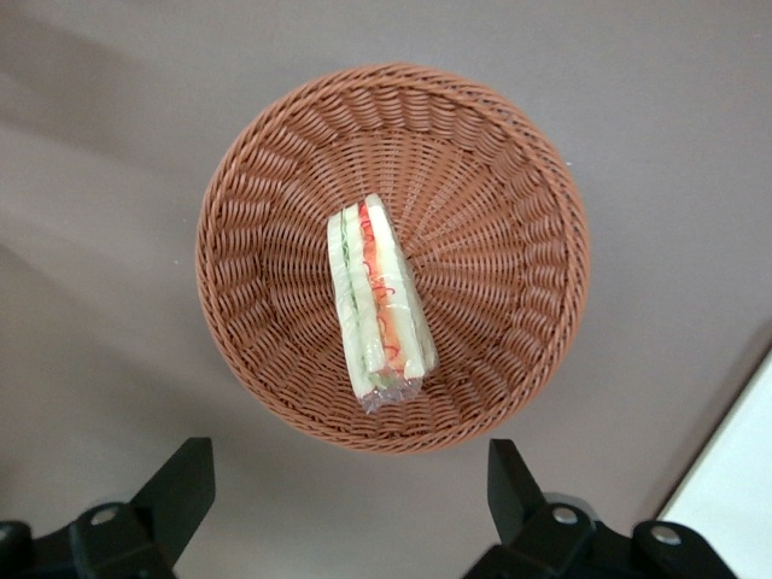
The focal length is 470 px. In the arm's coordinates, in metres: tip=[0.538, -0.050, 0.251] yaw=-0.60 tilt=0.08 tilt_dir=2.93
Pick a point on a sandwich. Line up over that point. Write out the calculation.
Sandwich: at (376, 308)
Spot straight below the gripper: (384, 336)
Offset right in the picture ~ -0.006 m
Offset up in the picture ~ 0.015 m
Picture right, in the arm's axes = (cos(yaw), sin(yaw)) = (cos(-0.60), sin(-0.60)) = (0.825, -0.565)
Picture up, in the arm's axes = (-sin(yaw), cos(yaw)) = (0.565, 0.825)
Move = offset right * picture right + offset up * picture up = -0.006 * (0.825, -0.565) + 0.015 * (0.565, 0.825) = (0.004, 0.016) m
Goal = tip + move = (0.538, -0.050) + (0.004, 0.016) = (0.542, -0.034) m
Distance to move = sqrt(0.004**2 + 0.016**2) = 0.016 m
Already lined up (within 0.02 m)? 0.016 < 0.02, so yes
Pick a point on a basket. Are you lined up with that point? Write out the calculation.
Basket: at (243, 241)
Spot straight below the gripper: (384, 336)
Offset right in the picture ~ -0.120 m
Offset up in the picture ~ 0.055 m
Picture right, in the arm's axes = (cos(yaw), sin(yaw)) = (cos(-0.60), sin(-0.60)) = (0.825, -0.565)
Picture up, in the arm's axes = (-sin(yaw), cos(yaw)) = (0.565, 0.825)
Move = offset right * picture right + offset up * picture up = -0.120 * (0.825, -0.565) + 0.055 * (0.565, 0.825) = (-0.068, 0.113) m
Goal = tip + move = (0.538, -0.050) + (-0.068, 0.113) = (0.470, 0.063) m
Distance to move = sqrt((-0.068)**2 + 0.113**2) = 0.132 m
Lined up (within 0.02 m)? 0.132 >= 0.02, so no
